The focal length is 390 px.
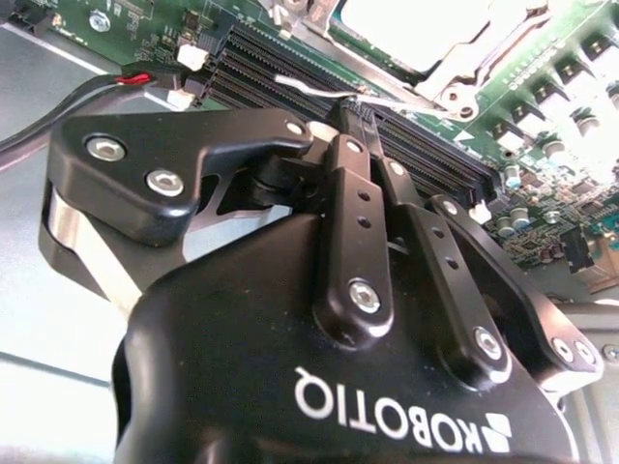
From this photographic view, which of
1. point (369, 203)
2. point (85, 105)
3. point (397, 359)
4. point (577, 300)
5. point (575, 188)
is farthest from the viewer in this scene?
point (577, 300)

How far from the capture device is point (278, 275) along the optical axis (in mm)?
67

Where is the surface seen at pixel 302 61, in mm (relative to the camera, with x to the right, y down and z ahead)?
(-3, -67, 151)

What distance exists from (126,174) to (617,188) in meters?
0.209

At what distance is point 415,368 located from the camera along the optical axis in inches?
2.50

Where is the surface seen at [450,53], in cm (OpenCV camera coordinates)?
(5.0, -6.3, 13.5)

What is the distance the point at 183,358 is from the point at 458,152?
16.0cm

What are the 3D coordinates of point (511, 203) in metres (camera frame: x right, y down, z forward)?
(0.104, -0.014, 0.196)

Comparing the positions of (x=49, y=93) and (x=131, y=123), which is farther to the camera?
(x=49, y=93)

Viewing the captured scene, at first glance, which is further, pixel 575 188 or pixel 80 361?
pixel 575 188

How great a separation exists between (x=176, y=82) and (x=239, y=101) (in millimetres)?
31

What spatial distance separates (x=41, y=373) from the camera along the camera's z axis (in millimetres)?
103

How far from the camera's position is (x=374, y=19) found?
128mm

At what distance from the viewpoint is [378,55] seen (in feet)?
0.472

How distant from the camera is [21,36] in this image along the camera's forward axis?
0.155 metres

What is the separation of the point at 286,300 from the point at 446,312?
30 mm

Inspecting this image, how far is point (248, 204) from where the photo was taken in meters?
0.110

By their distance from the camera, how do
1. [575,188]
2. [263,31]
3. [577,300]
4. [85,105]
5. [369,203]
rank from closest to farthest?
[369,203] → [85,105] → [263,31] → [575,188] → [577,300]

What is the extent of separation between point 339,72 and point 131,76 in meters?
0.080

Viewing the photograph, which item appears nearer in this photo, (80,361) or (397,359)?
(397,359)

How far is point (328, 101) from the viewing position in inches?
6.42

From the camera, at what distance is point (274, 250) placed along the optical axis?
72 millimetres

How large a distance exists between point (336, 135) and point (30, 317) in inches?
4.01
